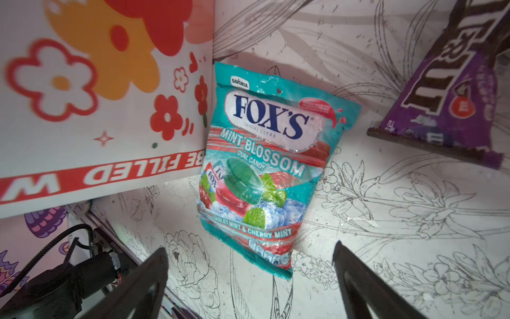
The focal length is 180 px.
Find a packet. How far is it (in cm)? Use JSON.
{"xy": [279, 125], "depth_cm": 14.3}
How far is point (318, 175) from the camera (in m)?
0.143
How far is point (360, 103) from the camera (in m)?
0.143
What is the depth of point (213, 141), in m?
0.186
